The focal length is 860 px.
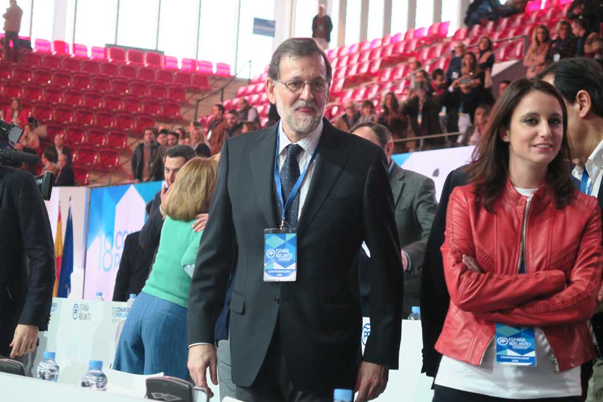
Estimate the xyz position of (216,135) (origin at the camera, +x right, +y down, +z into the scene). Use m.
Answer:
(-1.15, -0.88, 11.60)

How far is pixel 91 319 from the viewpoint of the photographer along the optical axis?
5418 millimetres

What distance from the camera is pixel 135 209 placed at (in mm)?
10195

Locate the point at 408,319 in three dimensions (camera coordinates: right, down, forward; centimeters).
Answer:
(50, 55, 403)

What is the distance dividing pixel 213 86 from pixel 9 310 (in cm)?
1608

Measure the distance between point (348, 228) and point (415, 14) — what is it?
61.6ft

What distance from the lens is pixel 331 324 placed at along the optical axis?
2.28m

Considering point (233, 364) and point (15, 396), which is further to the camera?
point (233, 364)

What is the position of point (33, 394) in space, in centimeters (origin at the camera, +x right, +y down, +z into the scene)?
(-57, 41, 185)

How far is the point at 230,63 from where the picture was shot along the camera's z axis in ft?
70.4

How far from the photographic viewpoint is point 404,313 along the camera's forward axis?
4508 mm

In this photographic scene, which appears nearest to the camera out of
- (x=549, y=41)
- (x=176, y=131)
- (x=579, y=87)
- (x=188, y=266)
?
(x=579, y=87)

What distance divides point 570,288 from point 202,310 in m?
1.02

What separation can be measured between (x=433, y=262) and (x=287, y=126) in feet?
1.78

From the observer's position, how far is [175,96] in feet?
60.1

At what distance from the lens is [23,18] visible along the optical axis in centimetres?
2050

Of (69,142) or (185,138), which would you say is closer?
(185,138)

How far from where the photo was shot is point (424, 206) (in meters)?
3.98

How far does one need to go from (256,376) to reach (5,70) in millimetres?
15971

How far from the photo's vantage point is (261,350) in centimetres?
228

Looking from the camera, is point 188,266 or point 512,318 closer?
point 512,318

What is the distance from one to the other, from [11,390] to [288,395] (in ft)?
2.34

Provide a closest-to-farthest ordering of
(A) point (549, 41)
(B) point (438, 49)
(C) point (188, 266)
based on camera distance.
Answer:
(C) point (188, 266) < (A) point (549, 41) < (B) point (438, 49)
